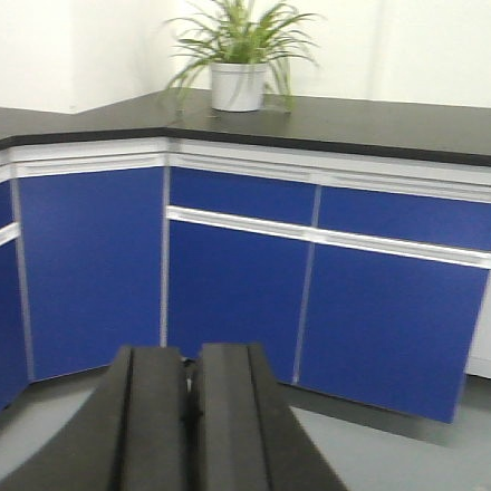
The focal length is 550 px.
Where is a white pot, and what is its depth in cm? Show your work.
Position in the image: (237, 83)
Opposite edges: (212, 87), (263, 87)
Size in pixels = 263 - 212 = 51 px
Physical size: about 14.1 cm
Distance from the camera = focal length * physical size / size in pixels = 550 * 14.1 / 51 = 152.1 cm
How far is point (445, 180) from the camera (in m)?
1.168
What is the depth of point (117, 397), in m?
0.096
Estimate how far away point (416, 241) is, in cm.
124.6
